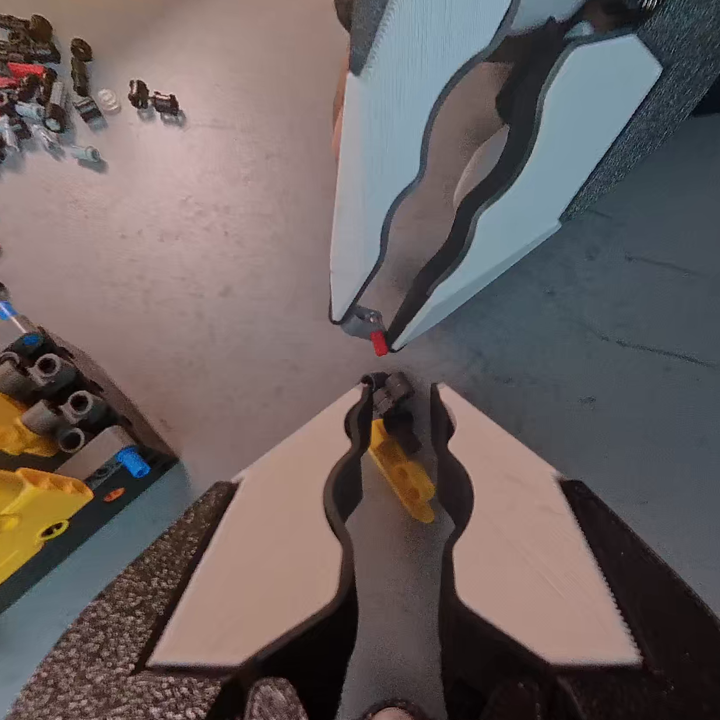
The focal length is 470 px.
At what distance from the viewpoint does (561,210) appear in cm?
13.9

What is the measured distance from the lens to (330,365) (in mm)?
181

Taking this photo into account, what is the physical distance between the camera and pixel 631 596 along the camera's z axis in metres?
0.063

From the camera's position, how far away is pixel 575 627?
0.060 meters

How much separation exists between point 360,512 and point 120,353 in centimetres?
10.9

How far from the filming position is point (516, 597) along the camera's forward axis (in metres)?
0.065

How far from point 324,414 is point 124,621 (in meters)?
0.063

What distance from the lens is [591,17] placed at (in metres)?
0.138

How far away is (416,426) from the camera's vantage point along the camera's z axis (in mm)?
168

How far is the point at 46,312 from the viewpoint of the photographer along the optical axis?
0.652 feet

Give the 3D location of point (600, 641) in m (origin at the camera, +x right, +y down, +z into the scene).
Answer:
(0.034, 0.040, 0.057)

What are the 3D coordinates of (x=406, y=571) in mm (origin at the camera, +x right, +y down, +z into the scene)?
(16, 73, 148)

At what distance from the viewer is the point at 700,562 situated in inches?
5.49

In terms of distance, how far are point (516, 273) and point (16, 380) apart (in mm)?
170

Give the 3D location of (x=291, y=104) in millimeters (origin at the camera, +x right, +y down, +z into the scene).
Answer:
(-27, -106, 230)

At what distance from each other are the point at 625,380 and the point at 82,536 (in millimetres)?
198
